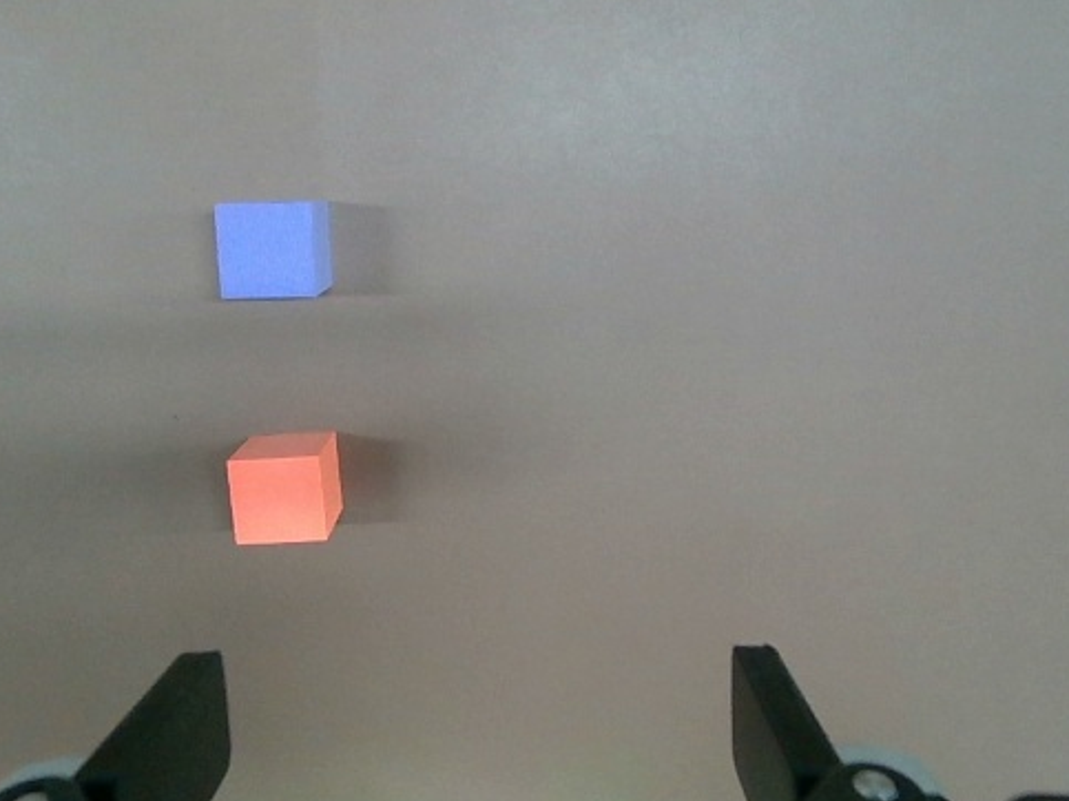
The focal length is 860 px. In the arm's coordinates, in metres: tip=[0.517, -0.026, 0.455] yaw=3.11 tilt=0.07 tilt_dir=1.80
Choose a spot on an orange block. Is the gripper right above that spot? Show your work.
Orange block: pixel (282, 479)
Where the gripper would land: (503, 317)
Gap right in the picture ≈ -0.149 m
Gap up in the picture ≈ -0.098 m
Picture right, in the arm's axes = (cos(yaw), sin(yaw)) = (cos(3.11), sin(3.11)) = (-1.000, 0.032)
Picture up, in the arm's axes = (-sin(yaw), cos(yaw)) = (-0.032, -1.000)
Move = gap right × picture right + gap up × picture up = -0.149 × (-1.000, 0.032) + (-0.098) × (-0.032, -1.000) = (0.152, 0.093) m
Target = tip + move = (0.517, -0.026) + (0.152, 0.093) = (0.669, 0.067) m
Length of the move = √(0.152² + 0.093²) = 0.178 m
Lined up (within 0.02 m)? 0.178 ≥ 0.02, so no
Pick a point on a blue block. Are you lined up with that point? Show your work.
Blue block: pixel (273, 246)
Where the gripper would land: (503, 317)
Gap right in the picture ≈ -0.144 m
Gap up in the picture ≈ 0.056 m
Picture right, in the arm's axes = (cos(yaw), sin(yaw)) = (cos(3.11), sin(3.11)) = (-1.000, 0.032)
Picture up, in the arm's axes = (-sin(yaw), cos(yaw)) = (-0.032, -1.000)
Move = gap right × picture right + gap up × picture up = -0.144 × (-1.000, 0.032) + 0.056 × (-0.032, -1.000) = (0.142, -0.061) m
Target = tip + move = (0.517, -0.026) + (0.142, -0.061) = (0.659, -0.087) m
Length of the move = √(0.142² + (-0.061)²) = 0.155 m
Lined up (within 0.02 m)? 0.155 ≥ 0.02, so no
